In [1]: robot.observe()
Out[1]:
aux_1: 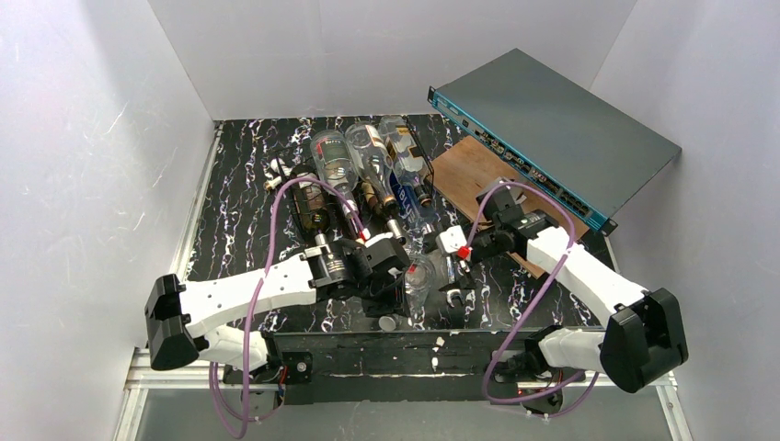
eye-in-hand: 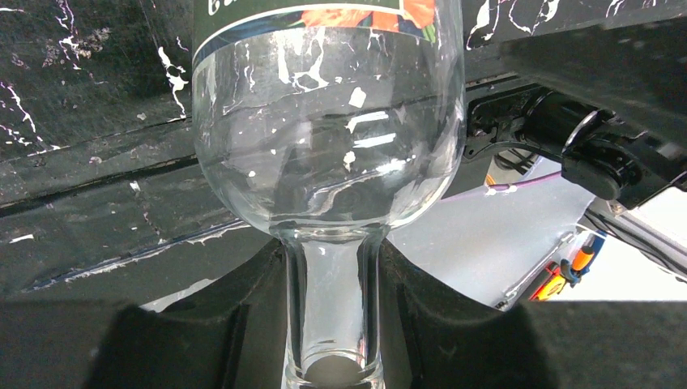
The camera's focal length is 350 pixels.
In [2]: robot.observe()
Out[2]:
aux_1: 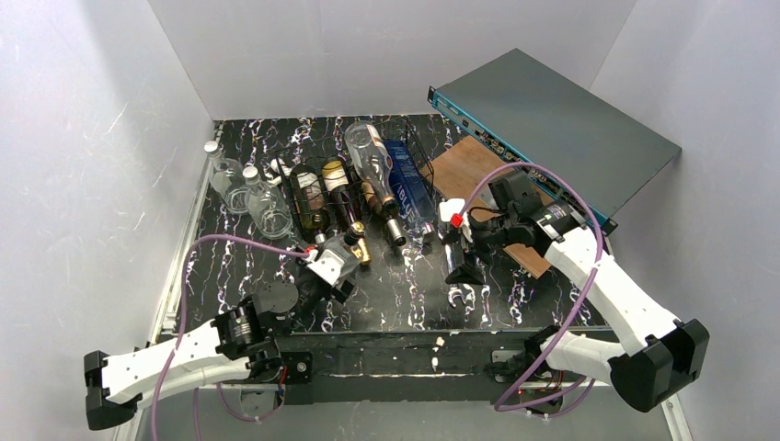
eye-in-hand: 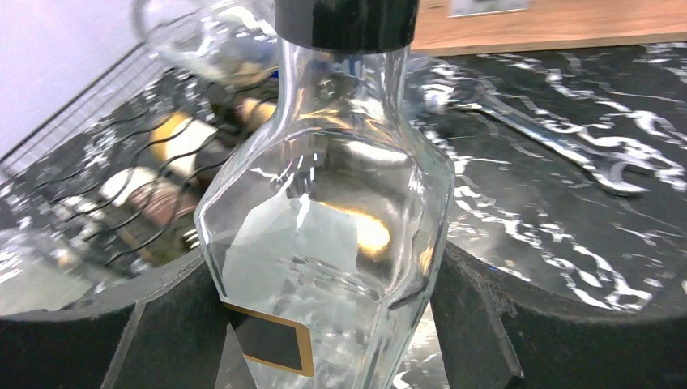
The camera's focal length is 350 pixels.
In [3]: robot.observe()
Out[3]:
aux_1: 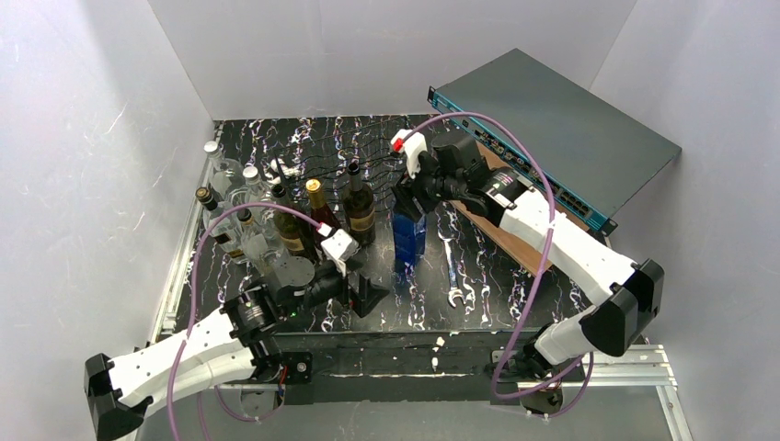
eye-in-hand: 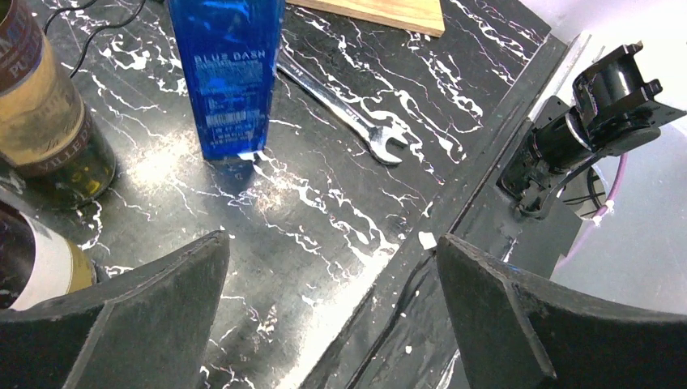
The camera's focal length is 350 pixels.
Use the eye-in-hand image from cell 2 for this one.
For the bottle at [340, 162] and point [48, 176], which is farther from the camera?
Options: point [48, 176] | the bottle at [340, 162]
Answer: point [48, 176]
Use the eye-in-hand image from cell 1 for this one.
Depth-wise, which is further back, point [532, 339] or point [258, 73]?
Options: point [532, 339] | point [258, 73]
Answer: point [258, 73]
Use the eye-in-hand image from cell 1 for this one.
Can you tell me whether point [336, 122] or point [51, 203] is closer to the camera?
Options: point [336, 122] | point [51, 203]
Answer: point [336, 122]
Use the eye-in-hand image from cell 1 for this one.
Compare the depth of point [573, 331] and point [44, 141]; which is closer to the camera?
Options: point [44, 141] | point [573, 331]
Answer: point [573, 331]
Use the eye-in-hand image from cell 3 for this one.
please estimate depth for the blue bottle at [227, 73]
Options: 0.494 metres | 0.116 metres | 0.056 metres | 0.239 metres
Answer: 0.239 metres
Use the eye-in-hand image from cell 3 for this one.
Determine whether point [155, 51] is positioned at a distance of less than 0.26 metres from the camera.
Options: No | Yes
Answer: No
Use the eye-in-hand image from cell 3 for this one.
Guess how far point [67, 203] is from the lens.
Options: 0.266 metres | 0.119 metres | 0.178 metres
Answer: 0.266 metres
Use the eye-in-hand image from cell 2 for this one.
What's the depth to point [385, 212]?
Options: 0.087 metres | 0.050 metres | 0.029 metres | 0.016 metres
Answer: 0.087 metres
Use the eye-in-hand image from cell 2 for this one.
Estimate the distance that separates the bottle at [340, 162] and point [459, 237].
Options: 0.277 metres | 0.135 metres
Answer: 0.277 metres
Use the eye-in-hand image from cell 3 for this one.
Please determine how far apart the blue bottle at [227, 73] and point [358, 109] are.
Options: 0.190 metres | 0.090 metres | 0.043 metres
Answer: 0.190 metres
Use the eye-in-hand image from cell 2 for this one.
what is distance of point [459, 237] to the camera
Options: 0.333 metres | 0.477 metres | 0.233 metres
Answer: 0.333 metres
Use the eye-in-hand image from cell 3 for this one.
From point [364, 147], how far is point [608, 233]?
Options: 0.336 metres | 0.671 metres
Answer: 0.336 metres
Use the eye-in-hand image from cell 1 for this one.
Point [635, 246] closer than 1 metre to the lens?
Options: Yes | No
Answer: Yes
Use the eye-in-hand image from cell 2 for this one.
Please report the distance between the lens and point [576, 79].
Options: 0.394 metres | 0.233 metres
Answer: 0.394 metres
